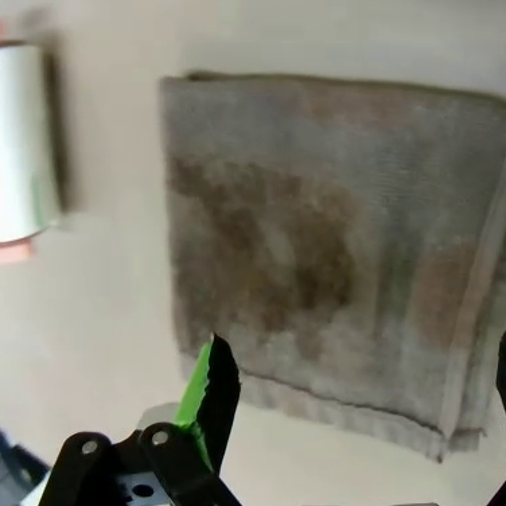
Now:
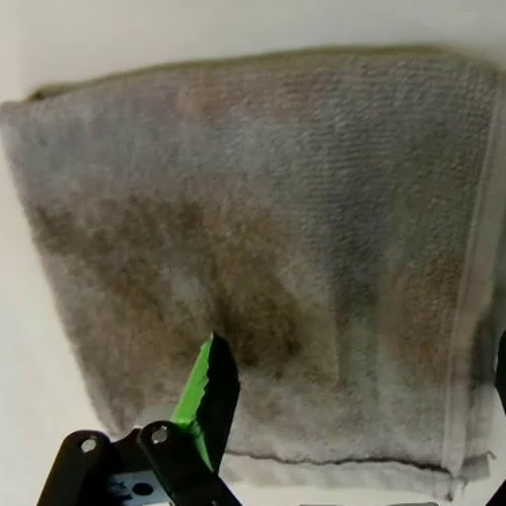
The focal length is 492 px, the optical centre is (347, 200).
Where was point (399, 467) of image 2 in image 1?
[404, 422]
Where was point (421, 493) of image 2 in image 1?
[419, 452]
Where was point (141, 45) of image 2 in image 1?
[279, 55]
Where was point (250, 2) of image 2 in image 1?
[362, 40]
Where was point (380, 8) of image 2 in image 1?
[452, 60]
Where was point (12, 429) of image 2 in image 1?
[90, 341]
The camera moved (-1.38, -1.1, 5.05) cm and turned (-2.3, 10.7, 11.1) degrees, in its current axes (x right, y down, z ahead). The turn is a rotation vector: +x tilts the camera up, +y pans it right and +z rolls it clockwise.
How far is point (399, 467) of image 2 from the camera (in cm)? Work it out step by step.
In image 1: (404, 422)
Lens distortion: too large to triangulate
Depth ≈ 16.5 cm
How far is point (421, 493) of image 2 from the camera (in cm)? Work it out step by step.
In image 1: (419, 452)
Lens distortion: too large to triangulate
Depth ≈ 16.8 cm
